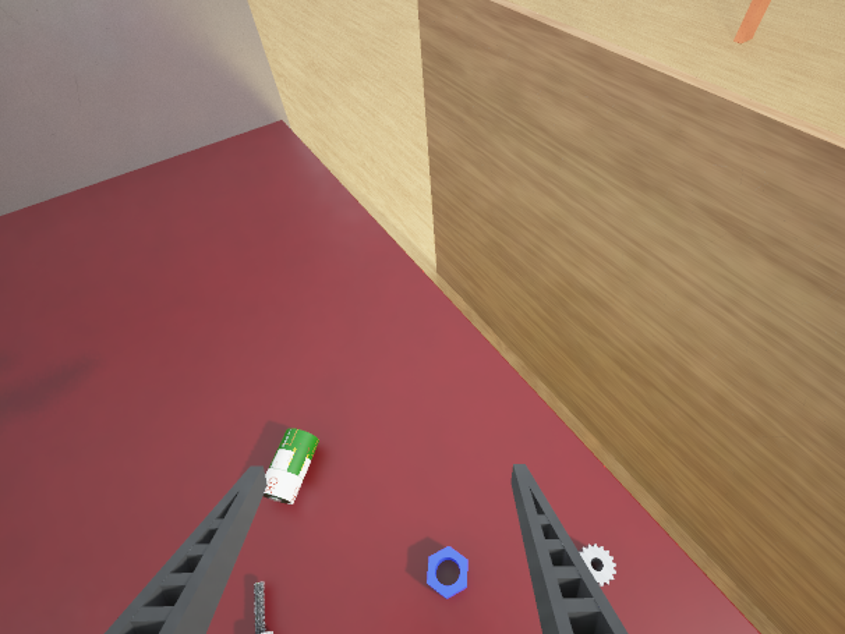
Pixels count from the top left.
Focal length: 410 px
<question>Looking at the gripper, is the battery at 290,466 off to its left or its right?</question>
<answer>Left, as far as I can tell.</answer>
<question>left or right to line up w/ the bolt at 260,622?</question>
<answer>left</answer>
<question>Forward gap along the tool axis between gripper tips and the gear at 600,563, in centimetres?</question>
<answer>Still 13 cm.</answer>
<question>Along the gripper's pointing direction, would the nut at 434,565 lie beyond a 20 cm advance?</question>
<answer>no</answer>
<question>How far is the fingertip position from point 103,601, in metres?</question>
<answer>0.41 m in a straight line.</answer>
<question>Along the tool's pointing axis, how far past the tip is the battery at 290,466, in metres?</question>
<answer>About 0.20 m, forward only.</answer>
